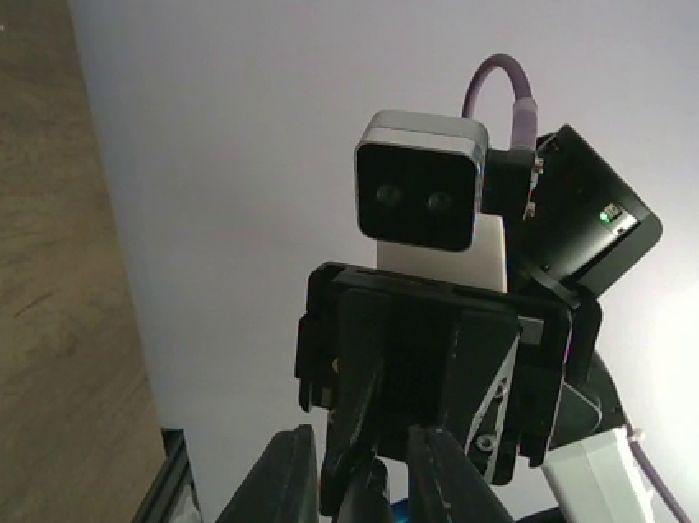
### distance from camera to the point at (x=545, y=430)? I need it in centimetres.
25.0 cm or so.

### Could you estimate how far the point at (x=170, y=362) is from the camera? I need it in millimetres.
Its depth is about 805 mm.

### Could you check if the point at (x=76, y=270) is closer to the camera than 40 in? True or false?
True.

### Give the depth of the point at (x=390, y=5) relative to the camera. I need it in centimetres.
Maybe 72.2 cm.

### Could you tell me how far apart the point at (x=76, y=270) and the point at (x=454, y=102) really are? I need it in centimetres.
I get 44.9 cm.

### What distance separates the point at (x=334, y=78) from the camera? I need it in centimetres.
Estimated at 73.8 cm.

